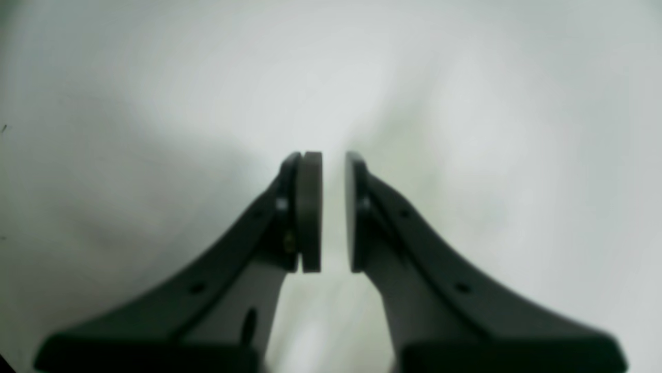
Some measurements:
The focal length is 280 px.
For the spot at (31,140) and the spot at (298,332), which is farther from the camera?
A: the spot at (298,332)
B: the spot at (31,140)
B
The spot at (24,180) is how far from the camera?
A: 115.1 cm
B: 54.9 cm
C: 241.5 cm
D: 26.2 cm
D
Would you say the spot at (336,222) sits under 10 cm away from the camera?
A: No
B: Yes
A
